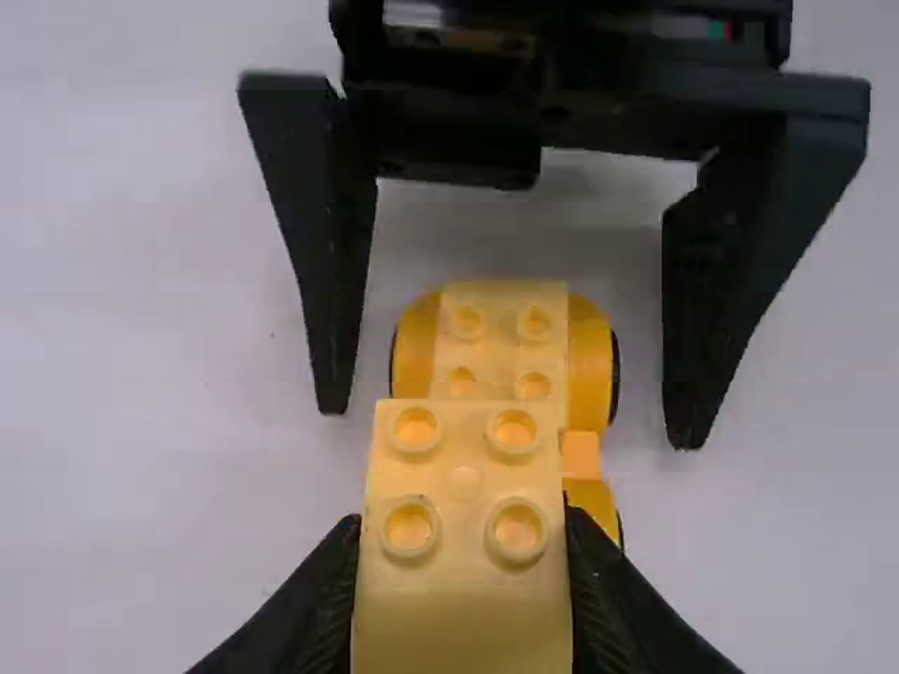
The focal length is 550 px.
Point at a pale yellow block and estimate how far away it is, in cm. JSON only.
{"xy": [464, 565], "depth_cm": 8.2}
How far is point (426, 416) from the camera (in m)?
0.097
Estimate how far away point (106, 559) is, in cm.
15.3
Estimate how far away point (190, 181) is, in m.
0.219
